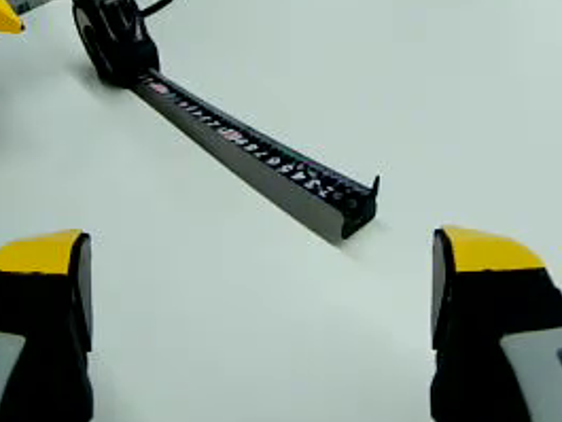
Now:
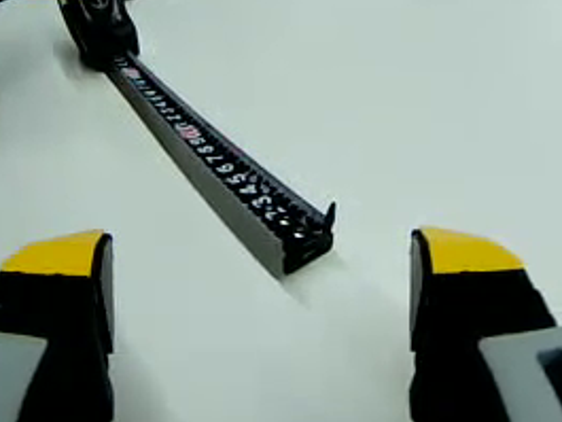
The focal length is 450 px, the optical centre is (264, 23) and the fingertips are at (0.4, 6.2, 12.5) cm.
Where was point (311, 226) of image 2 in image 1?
[360, 198]
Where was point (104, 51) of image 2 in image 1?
[129, 69]
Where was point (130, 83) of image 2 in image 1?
[160, 97]
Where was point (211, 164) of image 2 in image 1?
[260, 159]
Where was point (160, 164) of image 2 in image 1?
[206, 166]
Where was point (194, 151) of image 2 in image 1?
[242, 151]
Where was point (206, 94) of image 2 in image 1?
[235, 103]
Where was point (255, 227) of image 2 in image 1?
[311, 206]
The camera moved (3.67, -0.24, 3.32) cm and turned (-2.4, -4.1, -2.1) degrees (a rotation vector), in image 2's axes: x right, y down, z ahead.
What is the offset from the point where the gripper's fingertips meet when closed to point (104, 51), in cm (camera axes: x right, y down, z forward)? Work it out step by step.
Same point in image 1: (129, 69)
Lens distortion: small
With the camera's turn undone = (129, 69) rotated by (2.4, 4.1, 2.1) degrees = (163, 45)
Parallax in x = 163 - 104 = 59 px
Pixels from centre = 163 - 264 = -101 px
Depth = (focal length * move right - pixels from centre * move ahead) / parallax = (450 * 3.67 - (-101) * 3.32) / 59 = (1651.5 - (-335.32)) / 59 = 1986.82 / 59 = 33.7 cm
Right of the camera: about -12.5 cm
Down from the camera: about 2.3 cm
Offset = (right, down, depth) - fingertips = (-12.5, 2.3, 33.7) - (0.4, 6.2, 12.5) = (-12.9, -3.9, 21.2) cm
Would the fingertips close on that exact spot? no
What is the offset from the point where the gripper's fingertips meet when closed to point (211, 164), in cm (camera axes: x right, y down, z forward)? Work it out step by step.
Same point in image 1: (260, 159)
Lens distortion: small
With the camera's turn undone = (260, 159) rotated by (2.4, 4.1, 2.1) degrees = (288, 139)
Parallax in x = 288 - 211 = 77 px
Pixels from centre = 288 - 264 = 24 px
Depth = (focal length * move right - pixels from centre * move ahead) / parallax = (450 * 3.67 - 24 * 3.32) / 77 = (1651.5 - 79.68) / 77 = 1571.82 / 77 = 20.4 cm
Right of the camera: about -2.5 cm
Down from the camera: about 6.7 cm
Offset = (right, down, depth) - fingertips = (-2.5, 6.7, 20.4) - (0.4, 6.2, 12.5) = (-2.9, 0.5, 7.9) cm
Would the fingertips close on that exact spot? no
